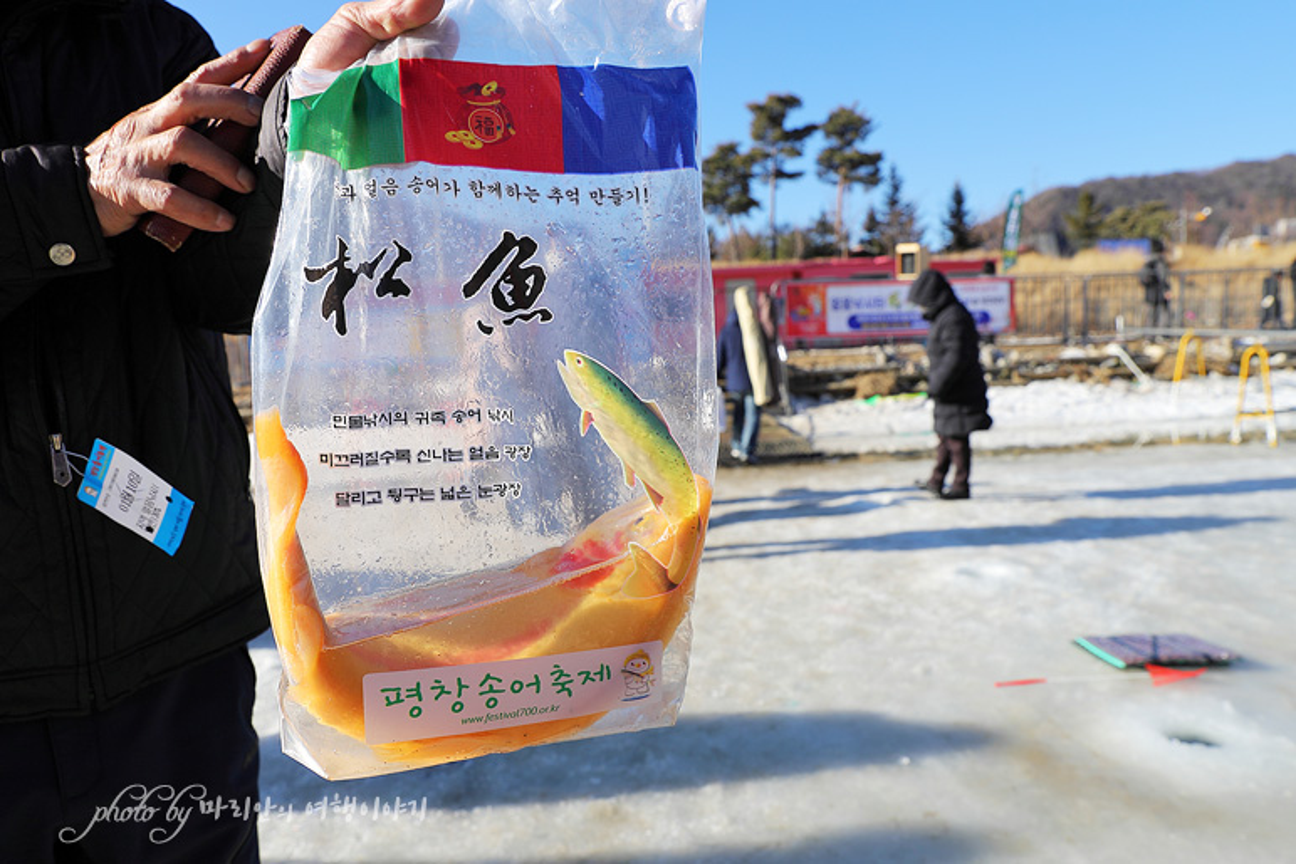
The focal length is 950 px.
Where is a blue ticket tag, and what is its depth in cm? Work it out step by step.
Position in the image: (135, 497)
Edge pixels: (89, 460), (183, 536)
Size in the image = sqrt((183 - 89)^2 + (536 - 460)^2) = 121 px
Physical size: about 8.5 cm
Depth = focal length * physical size / size in the image = 950 * 8.5 / 121 = 66.7 cm
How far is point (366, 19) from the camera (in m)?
0.562
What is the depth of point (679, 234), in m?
0.624
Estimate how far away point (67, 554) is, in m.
0.664
